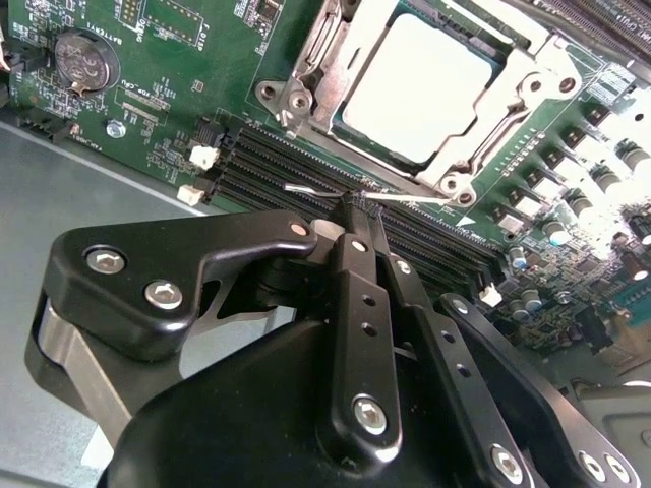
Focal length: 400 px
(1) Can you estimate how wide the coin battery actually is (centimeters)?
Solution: 2 cm
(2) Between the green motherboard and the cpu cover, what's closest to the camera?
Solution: The cpu cover
